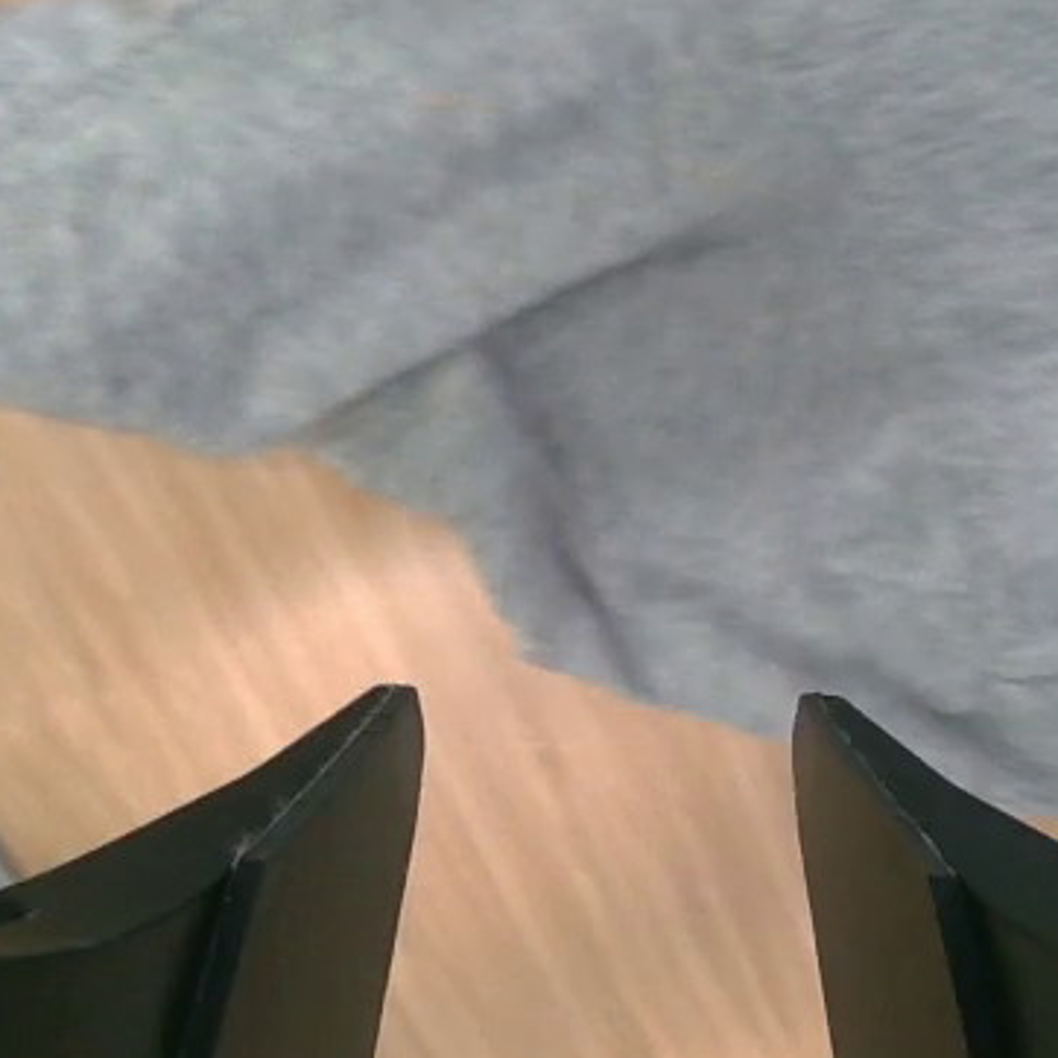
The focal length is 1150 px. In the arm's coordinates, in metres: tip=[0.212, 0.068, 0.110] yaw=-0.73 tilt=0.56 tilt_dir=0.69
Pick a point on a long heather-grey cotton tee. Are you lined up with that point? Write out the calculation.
Long heather-grey cotton tee: pixel (971, 305)
Going straight down, the gripper lands at: (566, 524)
Error right in the image ≈ 0.082 m
Error up in the image ≈ 0.044 m
Image right, in the arm's axes = (cos(yaw), sin(yaw)) = (cos(-0.73), sin(-0.73)) = (0.745, -0.667)
Image up, in the arm's axes = (-sin(yaw), cos(yaw)) = (0.667, 0.745)
Move = error right * image right + error up * image up = 0.082 * (0.745, -0.667) + 0.044 * (0.667, 0.745) = (0.090, -0.022) m
Goal = tip + move = (0.212, 0.068) + (0.090, -0.022) = (0.302, 0.046) m
Length of the move = sqrt(0.090^2 + (-0.022)^2) = 0.093 m
Lined up (within 0.02 m)? 0.093 >= 0.02, so no
